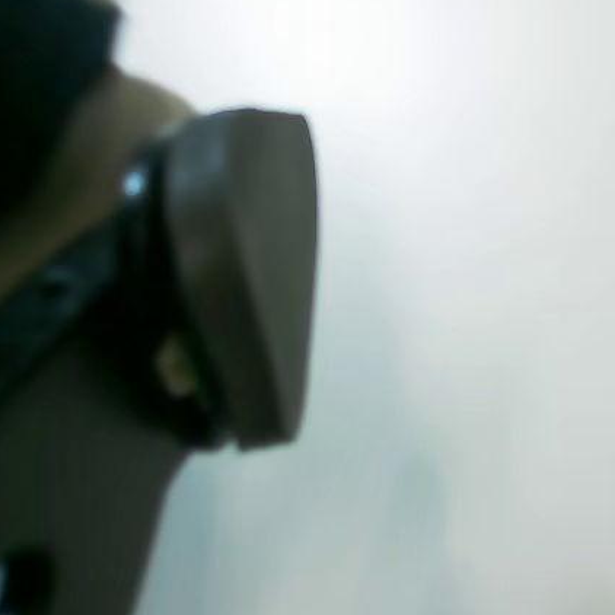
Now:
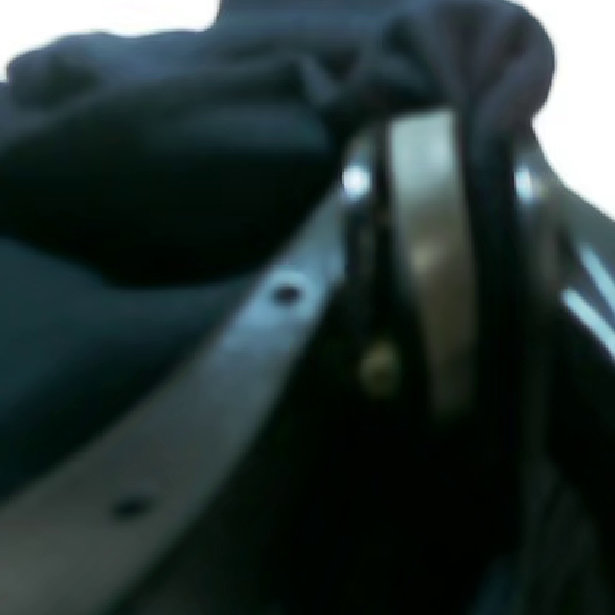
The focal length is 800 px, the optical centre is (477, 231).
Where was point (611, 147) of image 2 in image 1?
out of view
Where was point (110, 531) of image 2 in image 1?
on the gripper
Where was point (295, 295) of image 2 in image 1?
on the gripper
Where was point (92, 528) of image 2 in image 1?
on the gripper
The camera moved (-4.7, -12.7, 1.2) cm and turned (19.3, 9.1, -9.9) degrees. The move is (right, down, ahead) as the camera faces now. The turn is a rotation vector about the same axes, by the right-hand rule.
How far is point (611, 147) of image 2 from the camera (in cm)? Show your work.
In image 1: out of view, so can't triangulate
Depth ~ 36.2 cm
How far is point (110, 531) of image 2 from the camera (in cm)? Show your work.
In image 1: it moves with the camera, so can't triangulate
Depth ~ 5.5 cm
